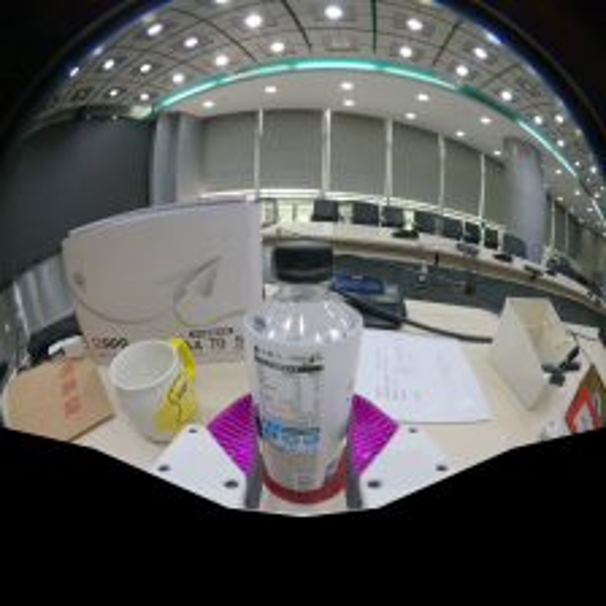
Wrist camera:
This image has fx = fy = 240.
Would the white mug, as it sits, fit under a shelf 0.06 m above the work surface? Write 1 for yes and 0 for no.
0
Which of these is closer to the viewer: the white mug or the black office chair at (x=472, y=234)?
the white mug
